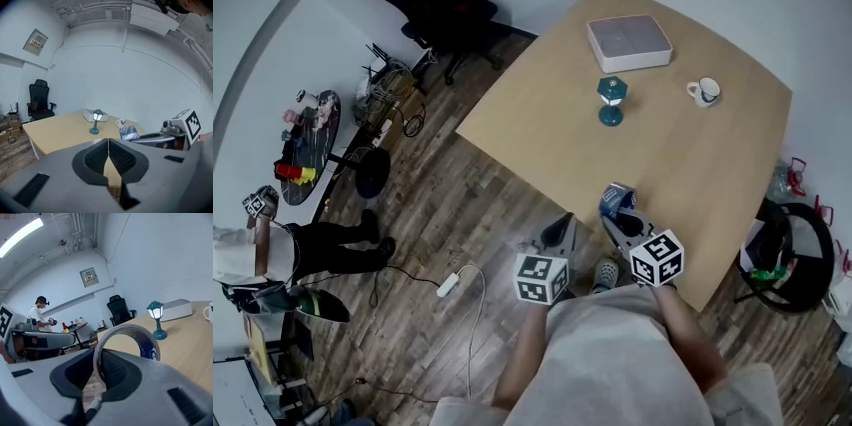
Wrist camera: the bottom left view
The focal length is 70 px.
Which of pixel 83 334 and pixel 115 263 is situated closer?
pixel 115 263

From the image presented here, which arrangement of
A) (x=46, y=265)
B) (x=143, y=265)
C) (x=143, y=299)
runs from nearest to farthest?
(x=143, y=265)
(x=143, y=299)
(x=46, y=265)

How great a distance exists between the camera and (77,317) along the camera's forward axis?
2.056 meters

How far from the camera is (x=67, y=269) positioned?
5.474 feet

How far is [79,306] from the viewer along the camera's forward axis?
2.017 m

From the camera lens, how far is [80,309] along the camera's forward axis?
80.09 inches

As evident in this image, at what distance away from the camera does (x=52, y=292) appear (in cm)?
169.9

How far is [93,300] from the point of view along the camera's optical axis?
2.064 meters

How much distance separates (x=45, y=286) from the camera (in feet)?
5.285

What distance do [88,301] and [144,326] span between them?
1.847m

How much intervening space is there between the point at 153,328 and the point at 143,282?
97.4cm

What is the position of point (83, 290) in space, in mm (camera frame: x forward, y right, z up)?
(1888, -667, 844)

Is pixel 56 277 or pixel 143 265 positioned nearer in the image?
pixel 143 265

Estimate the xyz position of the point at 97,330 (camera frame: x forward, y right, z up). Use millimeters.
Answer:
(2008, -253, -314)

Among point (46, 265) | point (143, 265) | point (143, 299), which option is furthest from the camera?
point (46, 265)

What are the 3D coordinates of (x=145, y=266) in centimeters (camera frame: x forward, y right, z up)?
(82.0, 60.7, 75.6)

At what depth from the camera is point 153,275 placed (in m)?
0.801

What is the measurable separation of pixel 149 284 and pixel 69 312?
7.031 ft

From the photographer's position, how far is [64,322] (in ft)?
6.561

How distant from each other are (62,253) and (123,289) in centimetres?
231.7

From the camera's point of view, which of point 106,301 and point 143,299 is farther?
point 106,301

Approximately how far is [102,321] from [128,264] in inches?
63.00

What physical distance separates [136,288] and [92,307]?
52.17 inches
